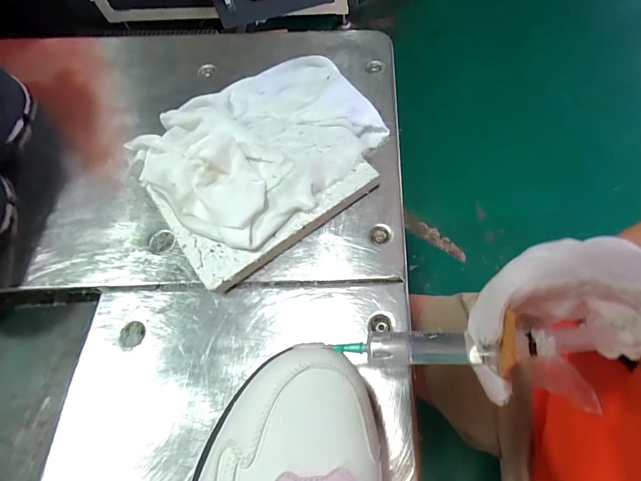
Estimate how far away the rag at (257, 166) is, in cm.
33.9
